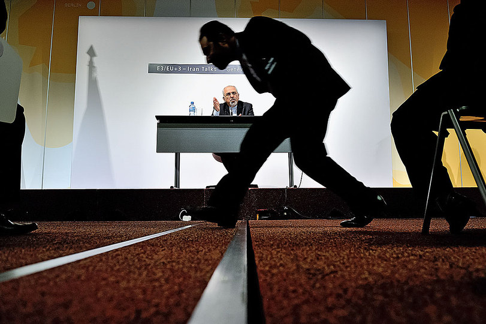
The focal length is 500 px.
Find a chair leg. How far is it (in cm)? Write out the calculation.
Pixel: (434, 168)
Opposite edges: (424, 233), (444, 112)
Size in the image = sqrt((444 - 424)**2 + (233 - 112)**2) = 123 px
Real size ~ 52.3 cm
Depth = focal length * real size / size in the image = 500 * 52.3 / 123 = 212.6 cm
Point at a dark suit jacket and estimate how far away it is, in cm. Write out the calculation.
Pixel: (284, 61)
Opposite edges: (237, 33), (343, 93)
Size in the image = sqrt((343 - 237)**2 + (93 - 33)**2) = 122 px
Real size ~ 68.2 cm
Depth = focal length * real size / size in the image = 500 * 68.2 / 122 = 279.5 cm
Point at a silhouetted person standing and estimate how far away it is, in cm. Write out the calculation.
Pixel: (286, 116)
Opposite edges: (252, 18), (344, 225)
Size in the image = sqrt((344 - 252)**2 + (225 - 18)**2) = 227 px
Real size ~ 125.7 cm
Depth = focal length * real size / size in the image = 500 * 125.7 / 227 = 276.9 cm
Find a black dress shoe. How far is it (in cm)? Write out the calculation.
Pixel: (213, 215)
Opposite edges: (183, 208), (236, 220)
Size in the image = sqrt((236 - 183)**2 + (220 - 208)**2) = 54 px
Real size ~ 28.1 cm
Depth = focal length * real size / size in the image = 500 * 28.1 / 54 = 260.2 cm
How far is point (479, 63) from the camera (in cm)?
194.1
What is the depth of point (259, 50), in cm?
275.1
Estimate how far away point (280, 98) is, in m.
2.739
